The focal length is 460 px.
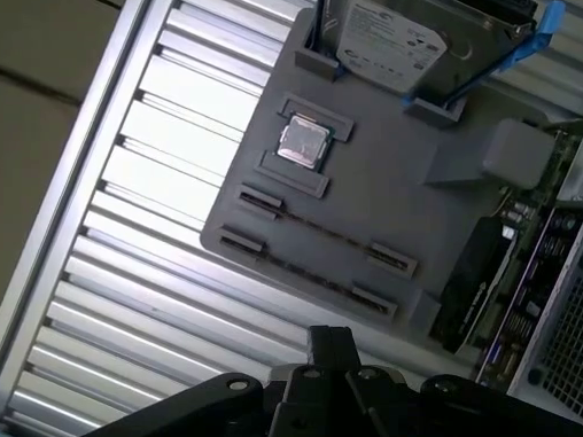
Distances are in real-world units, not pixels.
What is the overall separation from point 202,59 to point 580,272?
31.2 centimetres

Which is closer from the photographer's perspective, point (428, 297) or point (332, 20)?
point (332, 20)

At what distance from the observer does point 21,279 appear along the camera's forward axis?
0.36 m

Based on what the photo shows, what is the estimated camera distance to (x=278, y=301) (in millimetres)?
365

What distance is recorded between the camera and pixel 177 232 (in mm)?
364

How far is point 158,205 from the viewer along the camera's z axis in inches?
14.29

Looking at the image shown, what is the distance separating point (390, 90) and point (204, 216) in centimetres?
17.4

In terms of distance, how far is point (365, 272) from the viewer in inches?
13.96

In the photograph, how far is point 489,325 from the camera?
1.210ft

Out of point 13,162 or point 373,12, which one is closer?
point 373,12

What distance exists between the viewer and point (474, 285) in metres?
0.29

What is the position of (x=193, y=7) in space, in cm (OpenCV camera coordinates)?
(-7.8, -16.8, 35.4)

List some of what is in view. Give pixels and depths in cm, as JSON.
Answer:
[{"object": "dark expansion card", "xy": [471, 282], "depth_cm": 29.2}, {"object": "small square silver CPU chip", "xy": [302, 142], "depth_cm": 34.0}, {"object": "thin dark groove", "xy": [320, 229], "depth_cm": 35.3}]

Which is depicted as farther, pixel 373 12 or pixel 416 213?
pixel 416 213

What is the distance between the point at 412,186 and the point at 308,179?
0.08 m

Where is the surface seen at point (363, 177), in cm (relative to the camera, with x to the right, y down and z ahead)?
(5.6, -3.2, 35.1)

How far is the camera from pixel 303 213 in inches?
13.87

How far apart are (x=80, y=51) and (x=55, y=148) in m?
0.22
